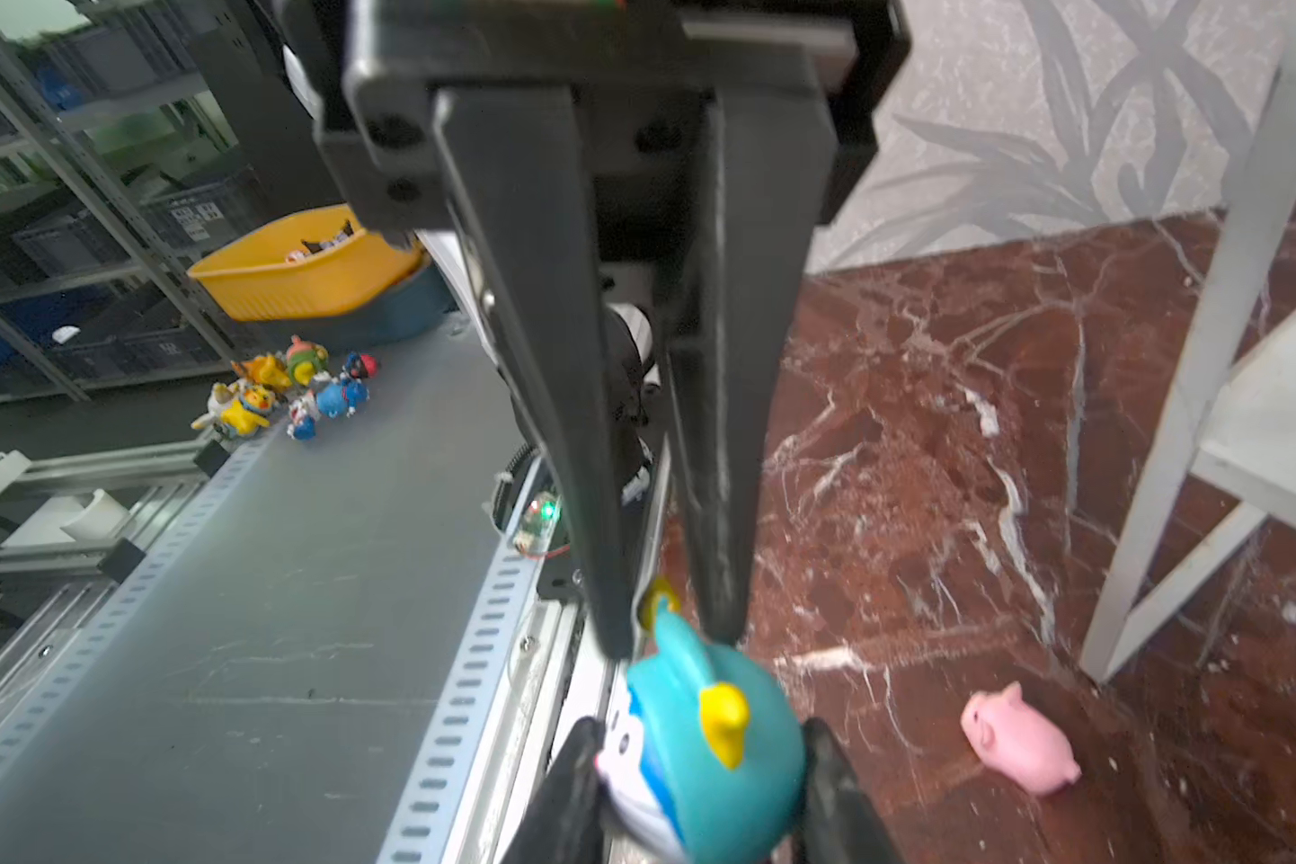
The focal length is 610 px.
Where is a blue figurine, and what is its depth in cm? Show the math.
Location: (698, 765)
Edges: (602, 749), (800, 788)
Span in the image = √((800 - 602)² + (788 - 749)²) = 202 px
Real span ≈ 2.6 cm
Distance = focal length · real span / span in the image = 610 · 2.6 / 202 = 7.9 cm
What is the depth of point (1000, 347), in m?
0.490
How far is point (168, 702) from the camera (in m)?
0.442
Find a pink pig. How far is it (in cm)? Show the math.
Location: (1016, 739)
Edges: (990, 768), (1046, 718)
Span in the image = √((1046 - 990)² + (768 - 718)²) = 75 px
Real span ≈ 3.3 cm
Distance = focal length · real span / span in the image = 610 · 3.3 / 75 = 26.8 cm
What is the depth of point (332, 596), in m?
0.477
